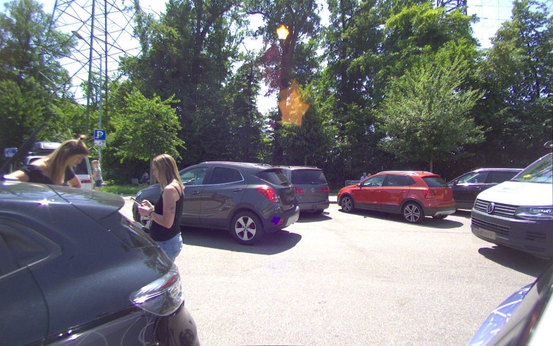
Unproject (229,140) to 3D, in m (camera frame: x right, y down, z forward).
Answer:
(-4.01, -2.59, 26.47)

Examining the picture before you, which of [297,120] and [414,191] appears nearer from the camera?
[414,191]

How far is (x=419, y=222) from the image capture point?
827cm

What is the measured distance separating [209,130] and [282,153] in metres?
7.89

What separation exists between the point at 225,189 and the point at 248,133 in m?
22.3

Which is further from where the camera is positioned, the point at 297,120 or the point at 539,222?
the point at 297,120

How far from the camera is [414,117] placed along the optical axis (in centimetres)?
1682

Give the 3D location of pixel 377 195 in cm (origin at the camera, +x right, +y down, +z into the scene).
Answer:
(341, 82, 930)

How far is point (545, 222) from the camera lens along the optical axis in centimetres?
416

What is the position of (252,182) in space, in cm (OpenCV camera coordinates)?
(-42, 26, 585)

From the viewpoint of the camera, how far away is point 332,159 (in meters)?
25.1

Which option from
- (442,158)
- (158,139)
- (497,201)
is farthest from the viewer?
(442,158)

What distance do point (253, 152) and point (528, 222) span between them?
23.8m

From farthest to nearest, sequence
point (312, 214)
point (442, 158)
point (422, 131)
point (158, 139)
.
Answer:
point (442, 158) → point (422, 131) → point (158, 139) → point (312, 214)

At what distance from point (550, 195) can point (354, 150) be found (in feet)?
68.0

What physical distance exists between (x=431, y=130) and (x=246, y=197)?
15047 millimetres

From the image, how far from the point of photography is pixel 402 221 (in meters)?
8.39

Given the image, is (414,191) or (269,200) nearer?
(269,200)

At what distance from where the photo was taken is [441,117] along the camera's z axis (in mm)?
16182

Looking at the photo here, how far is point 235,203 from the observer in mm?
5811

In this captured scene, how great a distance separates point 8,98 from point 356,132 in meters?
31.7

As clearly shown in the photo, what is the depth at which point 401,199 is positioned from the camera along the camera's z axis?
28.2ft

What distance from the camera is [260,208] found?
219 inches
